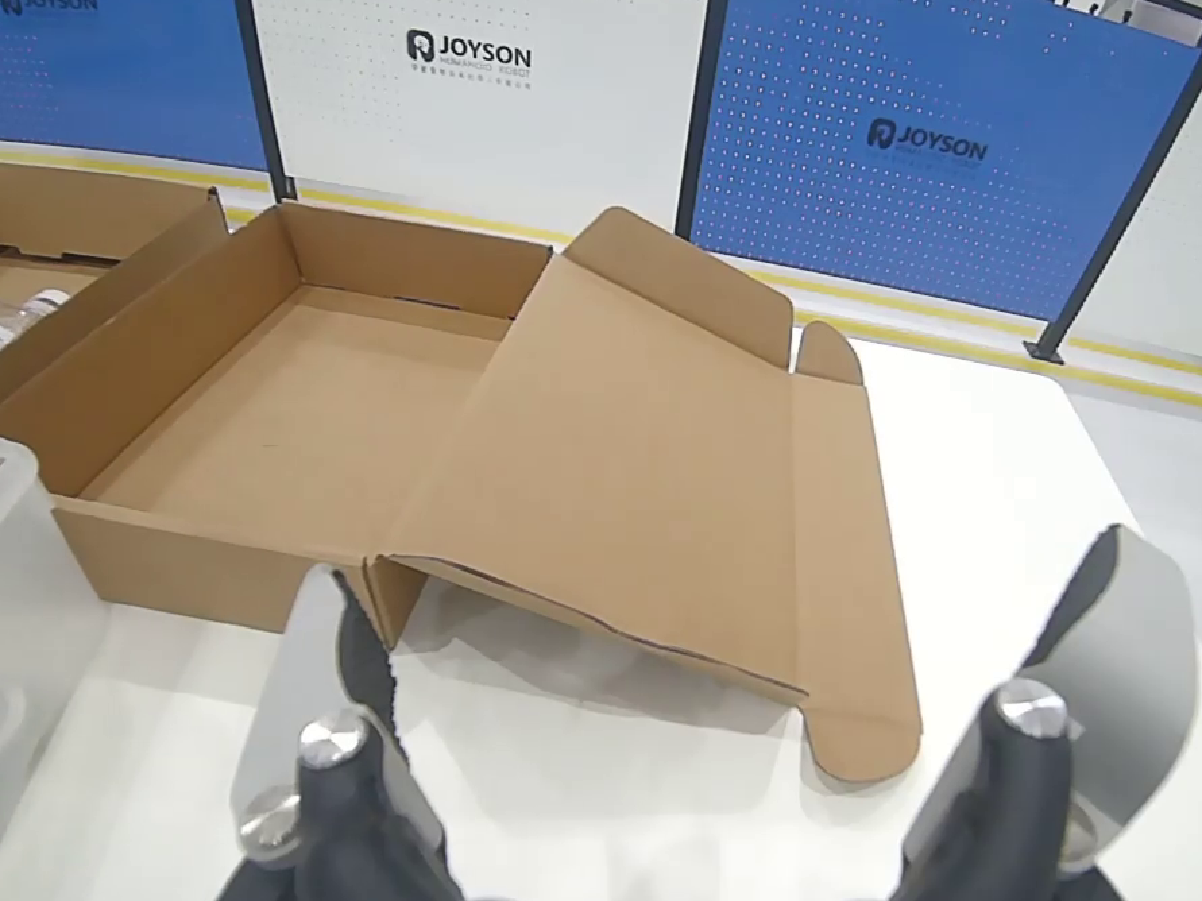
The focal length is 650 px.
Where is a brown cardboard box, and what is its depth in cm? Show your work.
Position in the image: (621, 457)
Edges: (89, 337), (887, 532)
Span in the image = sqrt((887 - 89)^2 + (532 - 337)^2) = 821 px
Physical span: about 47.9 cm
Depth = focal length * physical span / span in the image = 650 * 47.9 / 821 = 37.9 cm
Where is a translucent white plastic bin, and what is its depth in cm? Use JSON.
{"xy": [4, 610], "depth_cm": 21.8}
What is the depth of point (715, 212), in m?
2.332
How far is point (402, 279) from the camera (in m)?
0.503
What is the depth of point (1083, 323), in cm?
242.1
